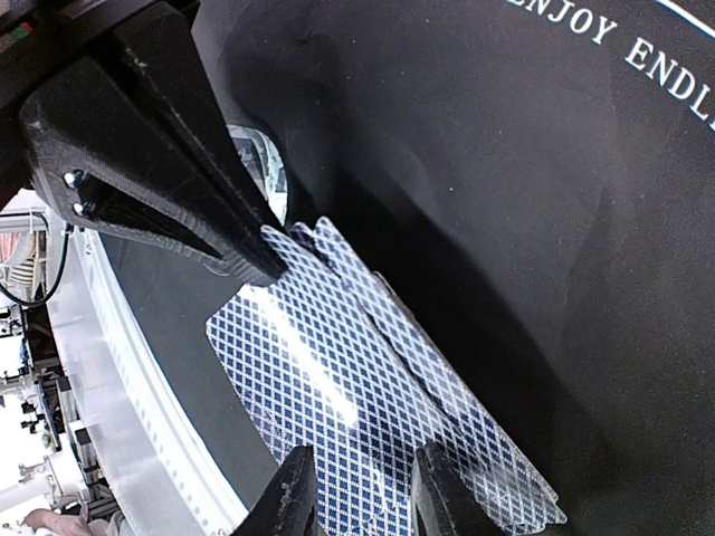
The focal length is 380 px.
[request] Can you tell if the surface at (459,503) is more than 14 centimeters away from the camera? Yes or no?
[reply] No
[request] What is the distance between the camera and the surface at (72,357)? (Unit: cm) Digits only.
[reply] 46.6
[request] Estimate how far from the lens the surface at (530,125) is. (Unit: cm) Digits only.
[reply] 7.9
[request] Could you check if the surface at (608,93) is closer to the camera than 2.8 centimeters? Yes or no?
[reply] No
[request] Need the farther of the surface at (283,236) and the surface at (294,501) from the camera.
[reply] surface at (283,236)
